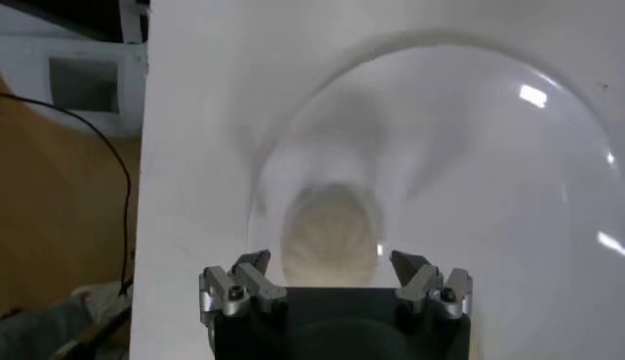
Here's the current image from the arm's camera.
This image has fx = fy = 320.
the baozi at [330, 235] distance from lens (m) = 0.282
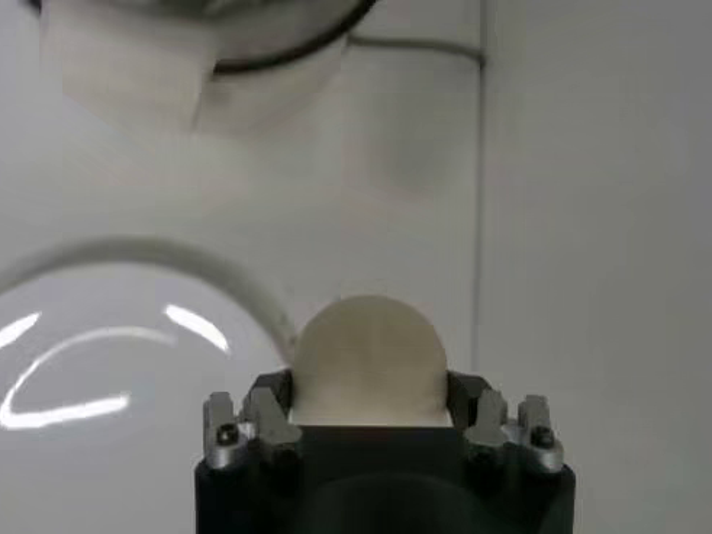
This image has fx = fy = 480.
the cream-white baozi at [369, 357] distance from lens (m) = 0.214
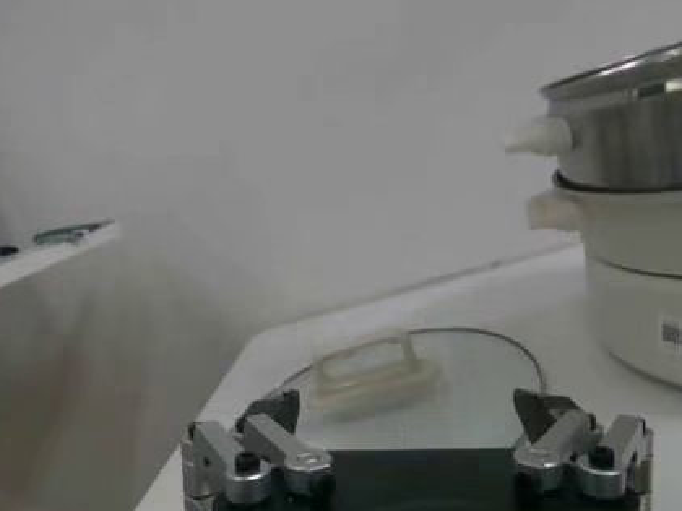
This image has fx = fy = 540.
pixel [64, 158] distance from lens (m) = 0.777
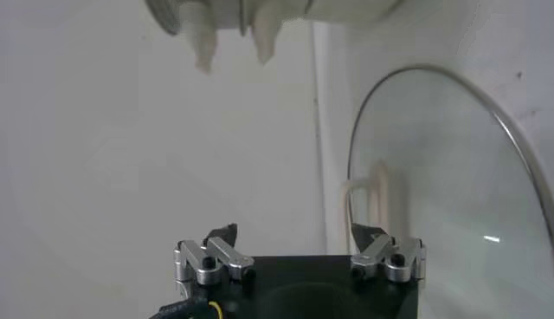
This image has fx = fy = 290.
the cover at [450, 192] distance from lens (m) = 0.222
